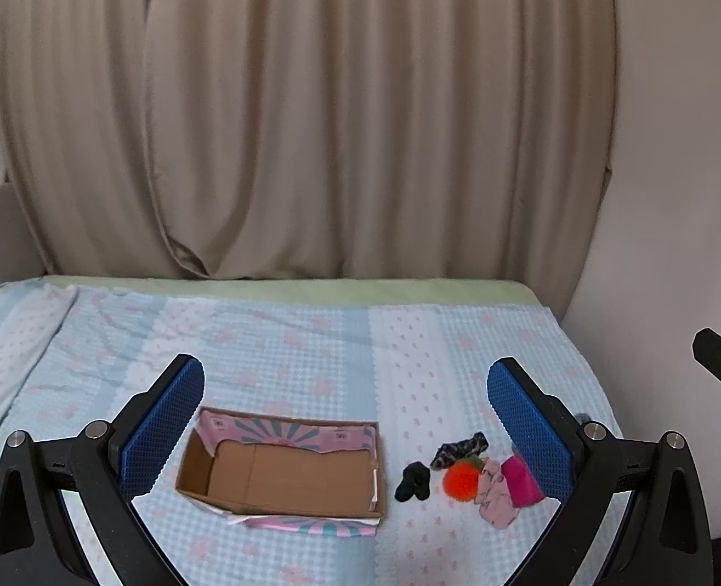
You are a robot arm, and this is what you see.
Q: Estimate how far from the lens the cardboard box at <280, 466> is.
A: 0.559m
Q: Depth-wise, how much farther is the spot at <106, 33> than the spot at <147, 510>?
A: 0.091m
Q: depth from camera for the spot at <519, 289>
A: 1.053m
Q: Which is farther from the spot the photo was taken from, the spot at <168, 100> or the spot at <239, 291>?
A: The spot at <239, 291>
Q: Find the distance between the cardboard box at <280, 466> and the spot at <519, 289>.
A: 0.905m
